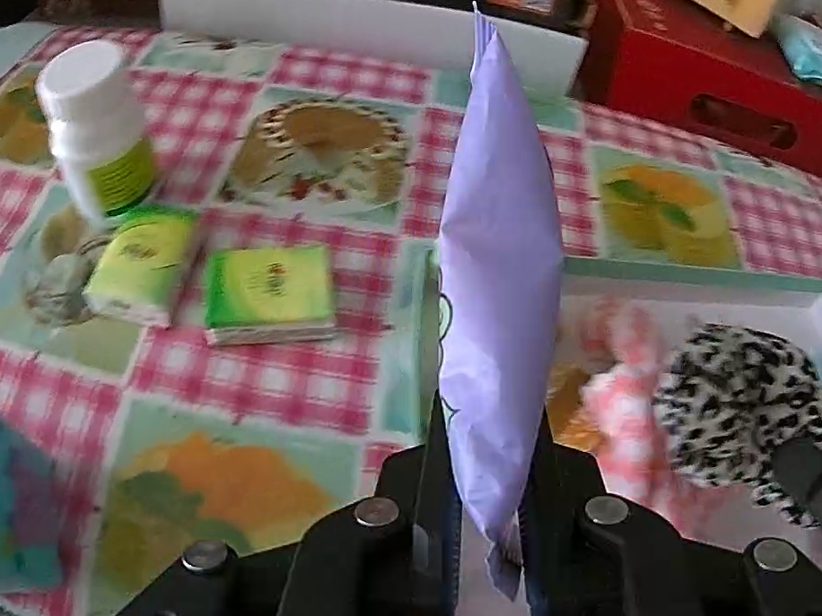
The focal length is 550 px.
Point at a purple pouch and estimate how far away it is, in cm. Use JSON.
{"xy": [500, 237], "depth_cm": 7.0}
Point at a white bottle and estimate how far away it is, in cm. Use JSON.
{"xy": [101, 148], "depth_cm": 23.1}
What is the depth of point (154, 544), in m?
0.185
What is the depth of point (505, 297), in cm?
6.9
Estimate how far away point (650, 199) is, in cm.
38.7
